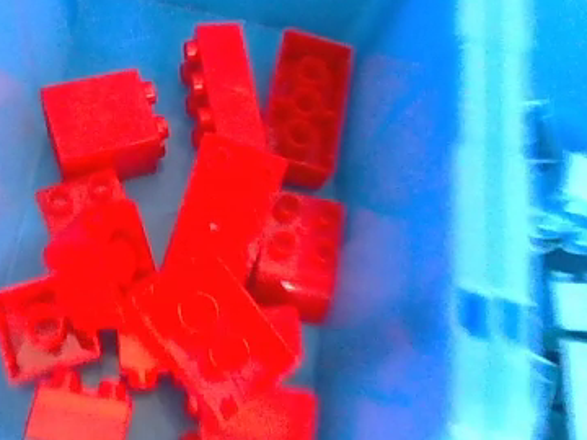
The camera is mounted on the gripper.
I'd like the distance from the camera to the spot at pixel column 424, row 230.
(A) 182 mm
(B) 260 mm
(C) 369 mm
Answer: A
Looking at this photo, is the spot at pixel column 284, row 194 or the spot at pixel column 114, row 357 farther from where the picture was taken?
(A) the spot at pixel column 284, row 194
(B) the spot at pixel column 114, row 357
Answer: A
What depth does the camera see the spot at pixel column 113, row 80 at?
(A) 132 mm
(B) 242 mm
Answer: B
How far from the spot at pixel column 284, row 194 is the spot at pixel column 468, row 22?
(A) 96 mm
(B) 202 mm
Answer: A
Tell me the distance from the camera to the spot at pixel column 468, row 22.
(A) 96 mm
(B) 773 mm
(C) 386 mm
(D) 193 mm
Answer: D
